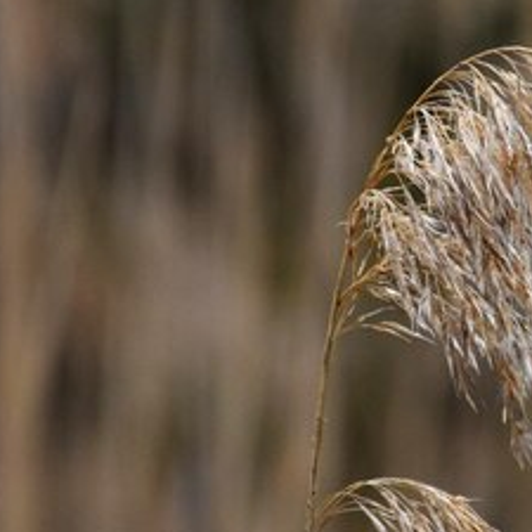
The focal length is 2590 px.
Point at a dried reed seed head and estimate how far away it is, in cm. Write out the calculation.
Location: (504, 239)
Opposite edges: (485, 55), (523, 457)
Span in the image = sqrt((523 - 485)**2 + (457 - 55)**2) = 404 px
True span ~ 14.0 cm
Distance = focal length * true span / span in the image = 2590 * 14.0 / 404 = 89.8 cm
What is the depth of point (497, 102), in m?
0.91
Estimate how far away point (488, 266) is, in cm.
89.3
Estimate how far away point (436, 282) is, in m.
0.90
